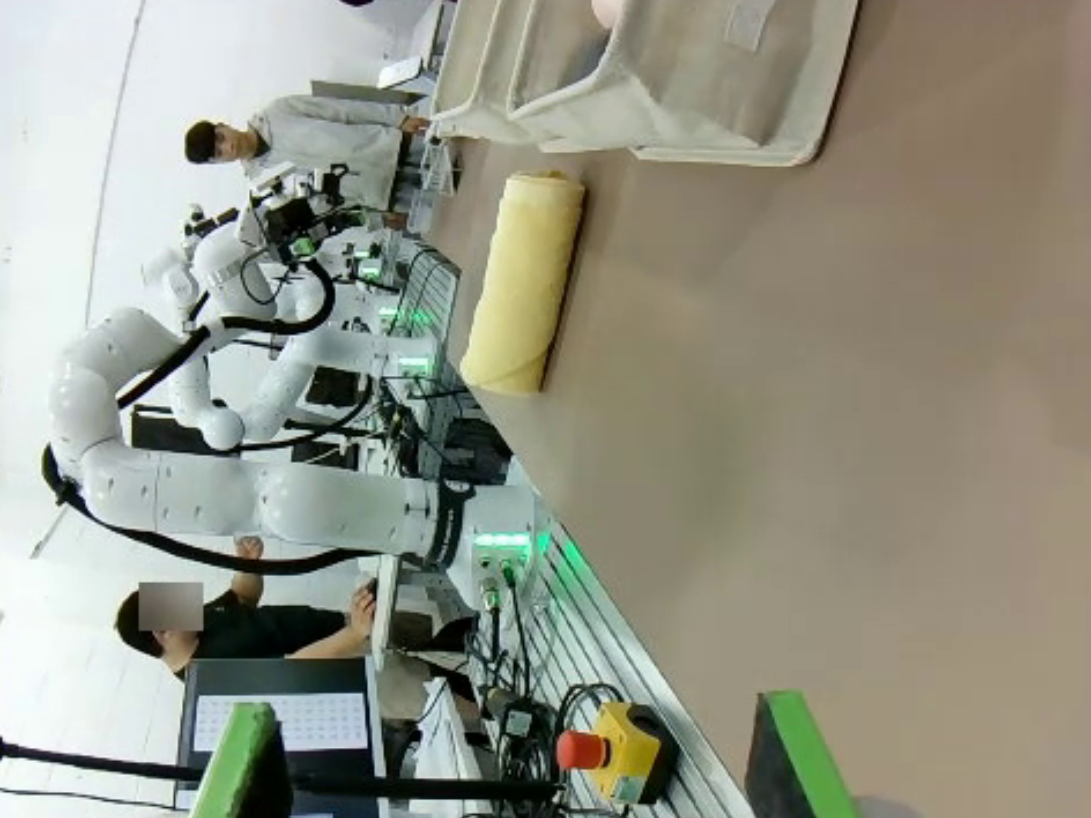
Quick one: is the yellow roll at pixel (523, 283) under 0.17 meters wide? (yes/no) Yes
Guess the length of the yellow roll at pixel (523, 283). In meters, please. 0.216 meters
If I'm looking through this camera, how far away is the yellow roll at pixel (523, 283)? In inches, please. 30.1 inches
